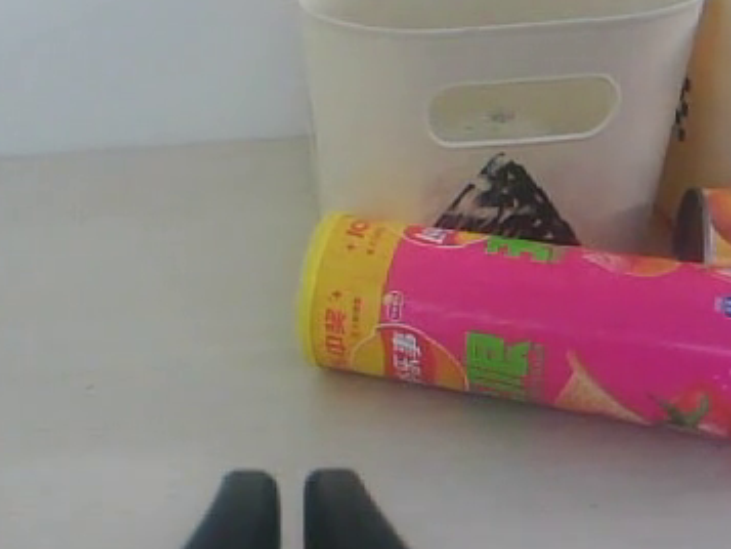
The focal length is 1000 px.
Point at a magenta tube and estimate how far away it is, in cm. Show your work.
Position in the image: (586, 334)
Edges: (574, 410), (595, 253)
Size in the image = √((595 − 574)² + (410 − 253)²) = 158 px
Real size ≈ 6.2 cm
Depth = focal length × real size ÷ size in the image = 1000 × 6.2 ÷ 158 = 39.2 cm
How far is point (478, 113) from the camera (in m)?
0.65
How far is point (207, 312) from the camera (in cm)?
50.9
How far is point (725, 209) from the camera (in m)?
0.43
